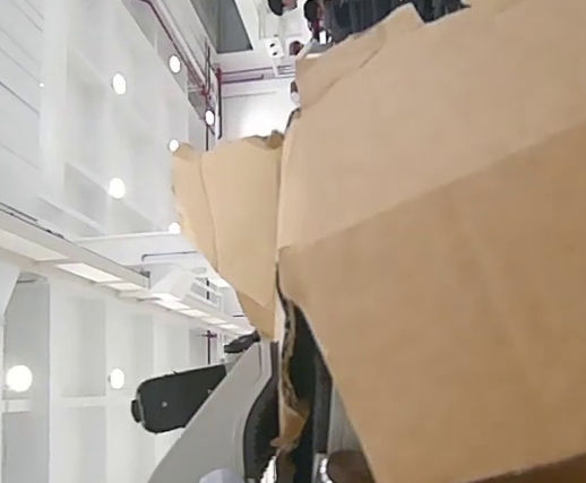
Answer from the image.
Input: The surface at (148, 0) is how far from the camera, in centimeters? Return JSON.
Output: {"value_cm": 710.4}
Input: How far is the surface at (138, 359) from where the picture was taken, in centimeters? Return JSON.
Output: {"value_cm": 627.3}
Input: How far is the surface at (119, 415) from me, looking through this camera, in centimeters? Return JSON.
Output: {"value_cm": 575.7}
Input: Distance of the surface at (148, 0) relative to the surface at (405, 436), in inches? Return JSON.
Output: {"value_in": 307.6}
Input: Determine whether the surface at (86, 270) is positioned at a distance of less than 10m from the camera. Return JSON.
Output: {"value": true}
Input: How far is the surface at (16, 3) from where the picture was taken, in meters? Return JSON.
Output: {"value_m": 5.194}
